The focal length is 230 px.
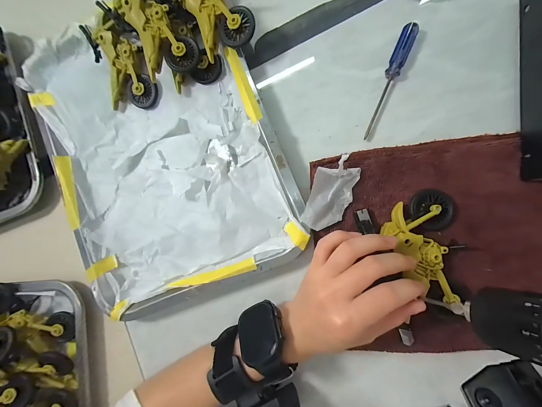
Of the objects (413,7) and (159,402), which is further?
(413,7)

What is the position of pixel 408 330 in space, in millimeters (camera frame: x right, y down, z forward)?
(132, 122, 222)

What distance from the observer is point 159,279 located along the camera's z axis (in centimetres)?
26.4

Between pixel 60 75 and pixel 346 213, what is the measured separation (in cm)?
38.7

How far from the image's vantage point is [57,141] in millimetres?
287

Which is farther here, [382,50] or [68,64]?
[68,64]

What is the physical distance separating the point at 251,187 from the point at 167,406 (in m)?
0.23

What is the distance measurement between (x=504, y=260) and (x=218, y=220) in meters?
0.28

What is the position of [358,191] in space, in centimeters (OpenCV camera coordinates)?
(8.9, -1.2, 23.5)

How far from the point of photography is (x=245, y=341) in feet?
0.70

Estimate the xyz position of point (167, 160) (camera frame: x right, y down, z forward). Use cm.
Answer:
(-12.5, -5.1, 27.9)

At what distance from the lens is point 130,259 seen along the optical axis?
0.28 meters

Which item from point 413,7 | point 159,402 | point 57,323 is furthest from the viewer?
point 57,323

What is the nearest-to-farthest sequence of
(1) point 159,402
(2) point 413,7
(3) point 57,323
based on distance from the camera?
(1) point 159,402, (2) point 413,7, (3) point 57,323

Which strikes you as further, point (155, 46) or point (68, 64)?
point (68, 64)

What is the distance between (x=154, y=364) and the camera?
0.919 ft

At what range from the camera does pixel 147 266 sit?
27.1cm

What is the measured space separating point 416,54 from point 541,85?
0.10m

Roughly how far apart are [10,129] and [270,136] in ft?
1.09

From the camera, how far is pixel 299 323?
20.7cm

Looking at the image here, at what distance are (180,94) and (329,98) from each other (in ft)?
0.56

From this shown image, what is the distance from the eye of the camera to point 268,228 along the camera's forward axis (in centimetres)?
25.1

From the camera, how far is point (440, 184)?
222mm
